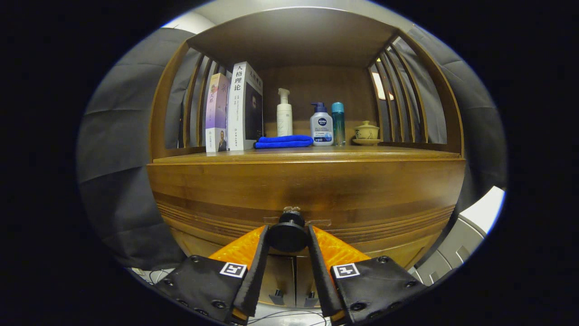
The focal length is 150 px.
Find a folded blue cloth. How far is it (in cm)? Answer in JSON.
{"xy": [284, 141], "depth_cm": 33.7}
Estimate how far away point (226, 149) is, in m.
0.331
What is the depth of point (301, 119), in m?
0.478
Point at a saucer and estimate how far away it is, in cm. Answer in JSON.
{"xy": [367, 142], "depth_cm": 38.1}
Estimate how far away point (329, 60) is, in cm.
39.1
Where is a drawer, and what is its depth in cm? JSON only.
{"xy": [307, 194], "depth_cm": 14.7}
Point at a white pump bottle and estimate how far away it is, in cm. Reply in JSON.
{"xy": [284, 114], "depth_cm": 37.8}
